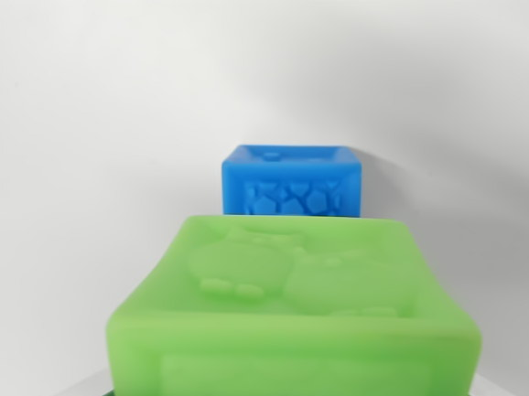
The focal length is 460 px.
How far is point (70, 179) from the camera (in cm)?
23.2
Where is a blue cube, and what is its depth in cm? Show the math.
Location: (293, 181)
Endpoints: (221, 179), (361, 182)
Size in the image = √((361 - 221)² + (182 - 179)²) = 140 px
Actual size ≈ 5.4 cm
Depth = focal length × actual size / size in the image = 460 × 5.4 / 140 = 17.7 cm
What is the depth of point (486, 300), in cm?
25.0
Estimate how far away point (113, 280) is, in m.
0.247
